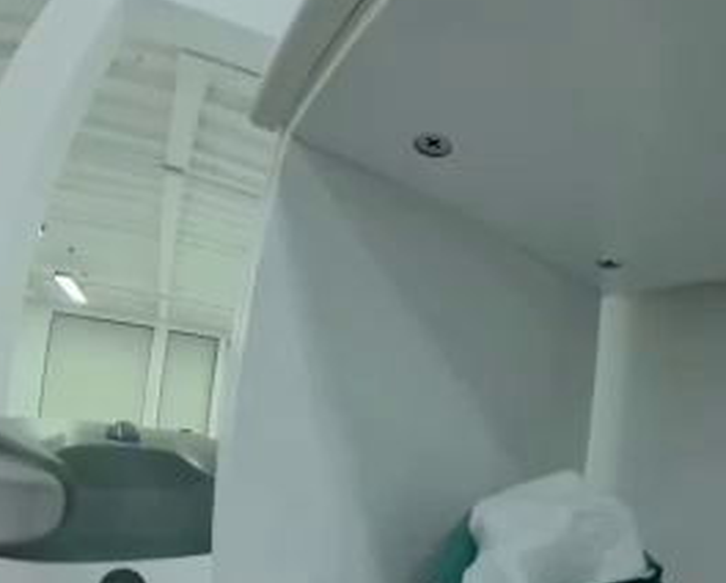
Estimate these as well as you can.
**Question:** If I'm looking through this camera, how far away is the point at x=708, y=526? Round it.
**Answer:** about 16 centimetres

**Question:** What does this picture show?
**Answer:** It shows the inside corner of a pale shelf unit seen from below, with a bright white room visible to the left.

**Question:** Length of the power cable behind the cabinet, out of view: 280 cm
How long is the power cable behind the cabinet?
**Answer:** 280 cm

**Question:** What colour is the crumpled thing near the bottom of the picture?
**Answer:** It is white.

**Question:** What's the distance from my viewpoint to the point at x=515, y=474? Round it.
**Answer:** about 20 centimetres

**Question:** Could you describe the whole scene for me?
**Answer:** The view looks up into the corner of a pale cabinet or shelf, with two screws in the panel above and something white and crumpled next to a teal item at the bottom. To the left, a bright room opens up with a white ribbed ceiling, a lit lamp and covered windows. A rounded grey and white object sits at the lower left.

**Question:** distance camera the point @ x=565, y=554
Round it.
**Answer:** about 10 centimetres

